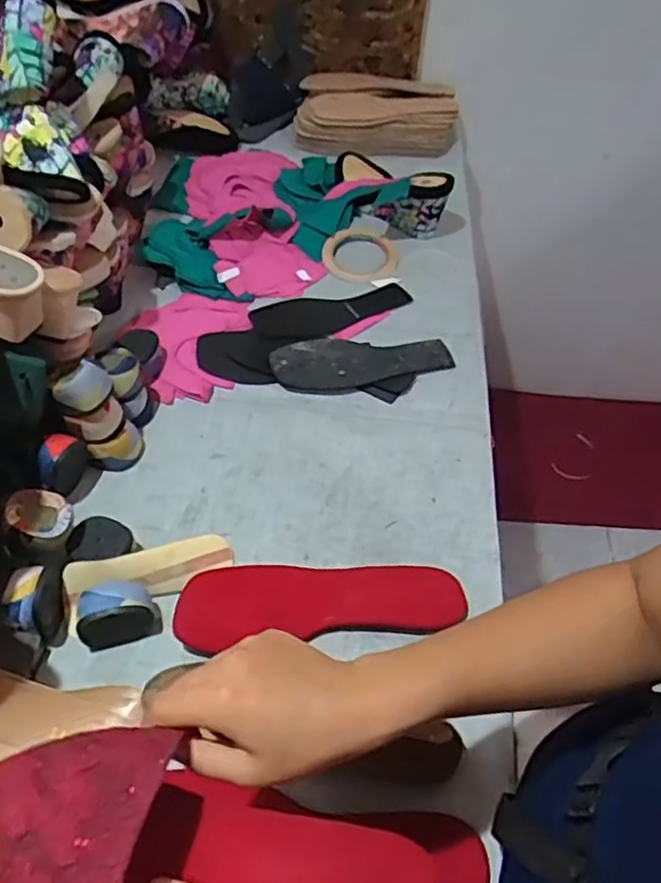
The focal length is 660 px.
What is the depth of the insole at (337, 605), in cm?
58.2
